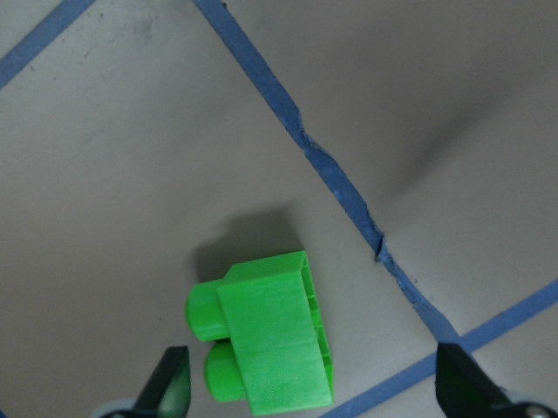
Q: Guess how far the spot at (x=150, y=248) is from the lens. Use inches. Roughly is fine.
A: 8 inches.
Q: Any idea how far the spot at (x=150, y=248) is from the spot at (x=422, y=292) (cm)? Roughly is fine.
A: 14 centimetres.
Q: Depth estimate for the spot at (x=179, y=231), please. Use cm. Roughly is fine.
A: 20 centimetres.
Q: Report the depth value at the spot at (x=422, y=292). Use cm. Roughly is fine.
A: 19 centimetres.
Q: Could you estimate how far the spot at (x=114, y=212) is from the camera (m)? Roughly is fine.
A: 0.20 metres.
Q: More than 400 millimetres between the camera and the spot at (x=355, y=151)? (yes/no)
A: No.
